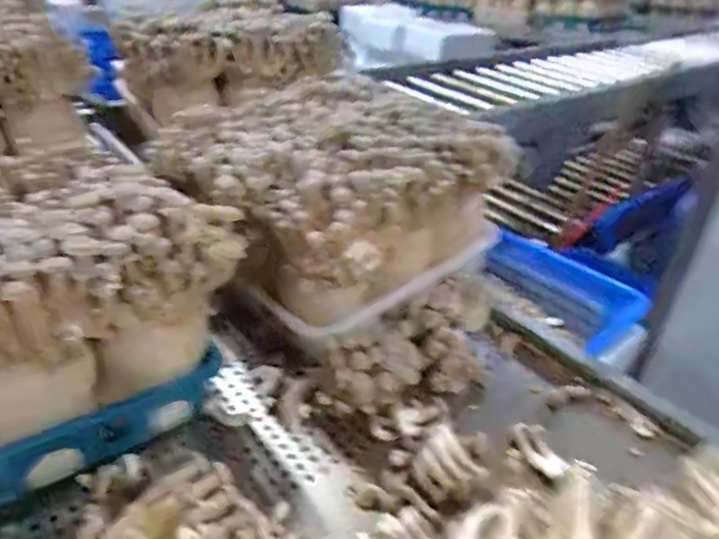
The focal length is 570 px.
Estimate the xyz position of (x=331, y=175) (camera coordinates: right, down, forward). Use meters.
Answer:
(-0.038, -0.126, 0.765)

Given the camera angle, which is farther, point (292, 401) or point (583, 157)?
point (583, 157)

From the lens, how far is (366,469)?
733 mm

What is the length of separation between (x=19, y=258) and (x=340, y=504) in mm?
446

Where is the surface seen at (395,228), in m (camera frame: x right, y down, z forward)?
(0.053, -0.059, 0.835)

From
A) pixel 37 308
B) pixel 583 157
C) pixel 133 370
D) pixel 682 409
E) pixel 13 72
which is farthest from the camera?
pixel 583 157

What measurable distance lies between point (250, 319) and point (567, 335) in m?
0.896

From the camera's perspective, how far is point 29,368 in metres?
0.586

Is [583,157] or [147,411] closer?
[147,411]

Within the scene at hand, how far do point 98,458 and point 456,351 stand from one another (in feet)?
1.625

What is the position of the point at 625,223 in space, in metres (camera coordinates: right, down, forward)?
(1.164, -0.202, 2.496)

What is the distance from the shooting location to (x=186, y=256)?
65.8 centimetres

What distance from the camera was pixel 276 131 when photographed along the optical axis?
3.030 ft

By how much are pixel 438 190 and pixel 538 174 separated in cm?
167.3

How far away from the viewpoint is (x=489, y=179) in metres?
0.940

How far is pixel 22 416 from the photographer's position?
614mm

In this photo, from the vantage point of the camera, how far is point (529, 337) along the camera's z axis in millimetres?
964

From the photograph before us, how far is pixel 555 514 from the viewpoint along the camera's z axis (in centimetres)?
49.2

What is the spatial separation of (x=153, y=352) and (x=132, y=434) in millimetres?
116

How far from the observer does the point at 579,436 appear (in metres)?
0.818

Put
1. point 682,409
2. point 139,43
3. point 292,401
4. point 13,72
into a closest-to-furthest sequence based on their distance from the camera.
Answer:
point 292,401, point 13,72, point 139,43, point 682,409

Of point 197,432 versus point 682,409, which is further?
point 682,409

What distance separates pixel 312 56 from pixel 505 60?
1.412 meters
